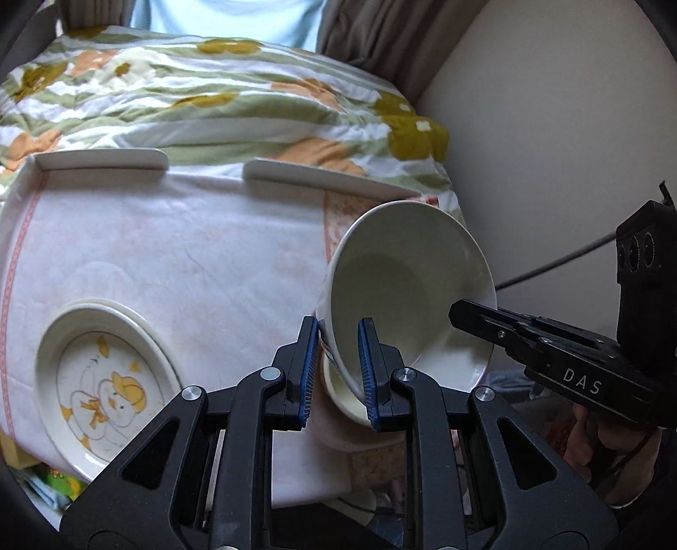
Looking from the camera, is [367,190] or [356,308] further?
[367,190]

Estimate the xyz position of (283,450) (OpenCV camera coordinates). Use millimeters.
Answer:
(-59, 200, 220)

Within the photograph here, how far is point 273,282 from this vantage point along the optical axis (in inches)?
11.68

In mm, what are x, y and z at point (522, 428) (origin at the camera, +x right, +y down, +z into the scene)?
(52, 47, 48)

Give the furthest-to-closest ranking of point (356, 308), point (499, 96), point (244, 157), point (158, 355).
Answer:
point (499, 96) → point (244, 157) → point (158, 355) → point (356, 308)

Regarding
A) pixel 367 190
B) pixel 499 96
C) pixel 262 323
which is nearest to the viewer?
pixel 262 323

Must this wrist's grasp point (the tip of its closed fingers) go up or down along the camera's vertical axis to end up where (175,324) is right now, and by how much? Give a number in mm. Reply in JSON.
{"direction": "down", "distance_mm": 30}

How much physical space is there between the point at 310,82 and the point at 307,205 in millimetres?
718

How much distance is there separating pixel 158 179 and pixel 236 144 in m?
0.344

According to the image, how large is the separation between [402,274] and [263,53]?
104.5cm

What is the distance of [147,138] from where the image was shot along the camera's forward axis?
44.1cm

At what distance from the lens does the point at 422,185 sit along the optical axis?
754mm

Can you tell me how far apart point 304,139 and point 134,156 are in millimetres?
501

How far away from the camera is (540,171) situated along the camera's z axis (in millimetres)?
615

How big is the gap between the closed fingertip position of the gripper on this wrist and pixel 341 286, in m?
0.027

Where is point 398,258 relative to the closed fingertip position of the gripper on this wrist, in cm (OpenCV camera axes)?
(3.7, -3.7, 2.8)

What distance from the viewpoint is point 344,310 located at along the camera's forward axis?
0.485ft

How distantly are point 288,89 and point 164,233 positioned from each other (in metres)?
0.712

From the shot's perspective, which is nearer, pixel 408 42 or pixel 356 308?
pixel 356 308

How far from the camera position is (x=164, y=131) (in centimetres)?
45.5

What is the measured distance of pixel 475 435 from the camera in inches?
2.22

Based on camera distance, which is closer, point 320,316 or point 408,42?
point 320,316

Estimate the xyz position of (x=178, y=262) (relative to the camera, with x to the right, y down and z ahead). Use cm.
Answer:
(-18.0, 0.0, 25.5)

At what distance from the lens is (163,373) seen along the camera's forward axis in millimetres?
177

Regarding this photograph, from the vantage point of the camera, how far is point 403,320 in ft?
0.544

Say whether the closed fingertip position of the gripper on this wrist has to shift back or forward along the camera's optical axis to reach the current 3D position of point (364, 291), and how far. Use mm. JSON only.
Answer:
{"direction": "forward", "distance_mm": 24}

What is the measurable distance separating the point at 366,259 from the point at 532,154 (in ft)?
2.875
